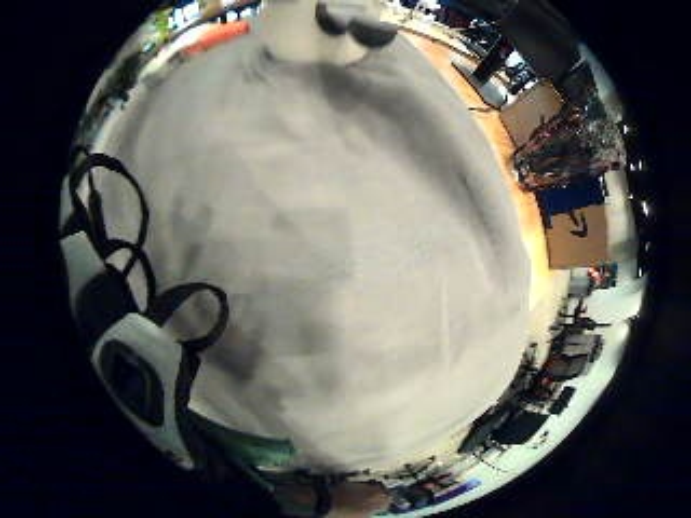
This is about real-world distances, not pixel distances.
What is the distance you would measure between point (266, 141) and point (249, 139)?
1.1cm

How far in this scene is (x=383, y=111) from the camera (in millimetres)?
90

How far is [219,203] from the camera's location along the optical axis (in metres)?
0.068

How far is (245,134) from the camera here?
0.076 metres

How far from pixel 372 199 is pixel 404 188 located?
2.3 cm

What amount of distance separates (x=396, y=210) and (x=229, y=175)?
0.091 metres

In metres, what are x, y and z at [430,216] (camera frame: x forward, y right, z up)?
(0.096, 0.050, 0.012)

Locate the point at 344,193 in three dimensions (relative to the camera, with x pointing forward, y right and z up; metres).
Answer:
(0.084, -0.002, 0.022)

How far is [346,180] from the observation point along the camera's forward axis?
0.085 meters

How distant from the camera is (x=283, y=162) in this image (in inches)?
3.10

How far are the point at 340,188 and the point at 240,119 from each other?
0.077 metres

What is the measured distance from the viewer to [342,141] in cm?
8.8

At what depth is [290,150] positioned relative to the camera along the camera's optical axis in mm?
80

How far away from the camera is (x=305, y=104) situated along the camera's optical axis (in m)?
0.086

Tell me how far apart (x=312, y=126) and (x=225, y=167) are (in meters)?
0.053

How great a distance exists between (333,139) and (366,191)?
3.6 cm

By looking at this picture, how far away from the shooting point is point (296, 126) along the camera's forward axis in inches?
3.27

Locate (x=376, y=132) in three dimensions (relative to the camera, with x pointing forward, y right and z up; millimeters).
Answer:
(92, 17, 64)

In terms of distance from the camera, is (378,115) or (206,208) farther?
(378,115)

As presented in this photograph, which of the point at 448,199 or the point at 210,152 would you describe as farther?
the point at 448,199
